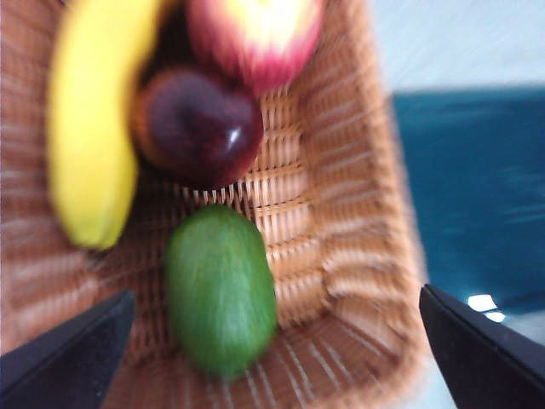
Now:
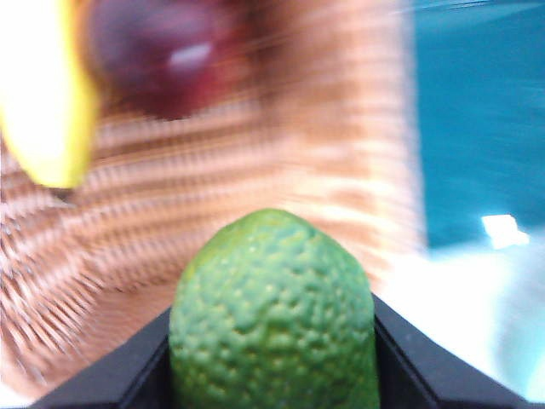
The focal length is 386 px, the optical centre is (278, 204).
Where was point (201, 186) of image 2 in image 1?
hidden
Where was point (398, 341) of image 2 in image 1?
on the gripper
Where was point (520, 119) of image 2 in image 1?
[504, 198]
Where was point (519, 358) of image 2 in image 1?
out of view
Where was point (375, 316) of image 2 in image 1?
on the gripper
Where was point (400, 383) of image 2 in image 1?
on the gripper
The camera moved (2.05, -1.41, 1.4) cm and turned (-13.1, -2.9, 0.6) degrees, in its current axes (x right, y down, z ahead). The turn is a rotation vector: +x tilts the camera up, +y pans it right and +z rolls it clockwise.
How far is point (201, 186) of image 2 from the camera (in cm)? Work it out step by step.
In image 1: hidden, so can't triangulate
Depth by eye ≈ 22.5 cm
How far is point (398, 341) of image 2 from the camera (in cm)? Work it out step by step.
In image 1: it moves with the camera, so can't triangulate
Depth by eye ≈ 8.6 cm
